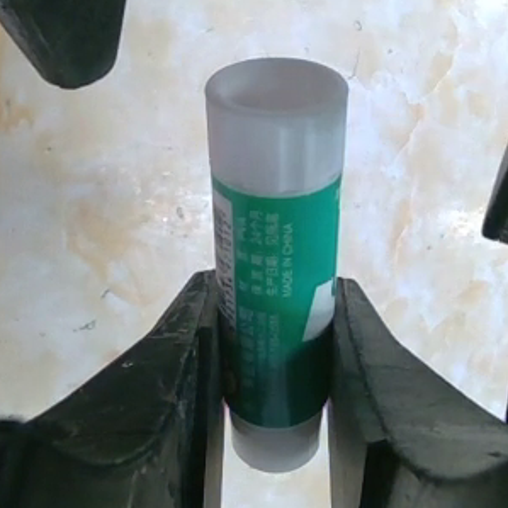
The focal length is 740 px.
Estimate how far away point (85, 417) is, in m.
0.077
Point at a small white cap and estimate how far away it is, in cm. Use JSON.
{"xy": [276, 449], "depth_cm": 12.8}
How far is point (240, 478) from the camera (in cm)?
26.4
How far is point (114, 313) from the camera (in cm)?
23.9
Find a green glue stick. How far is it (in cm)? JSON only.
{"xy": [276, 97], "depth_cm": 9.7}
